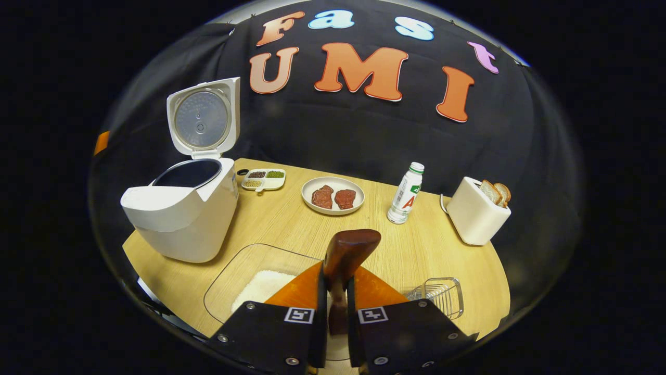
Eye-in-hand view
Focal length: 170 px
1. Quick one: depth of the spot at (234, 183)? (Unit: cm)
~36.8 centimetres
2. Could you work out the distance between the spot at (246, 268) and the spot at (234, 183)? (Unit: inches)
~9.3 inches
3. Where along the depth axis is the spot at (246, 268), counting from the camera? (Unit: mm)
~258 millimetres
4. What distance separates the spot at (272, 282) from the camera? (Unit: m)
~0.225 metres
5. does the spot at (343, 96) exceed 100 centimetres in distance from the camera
No
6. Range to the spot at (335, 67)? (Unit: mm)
~489 millimetres
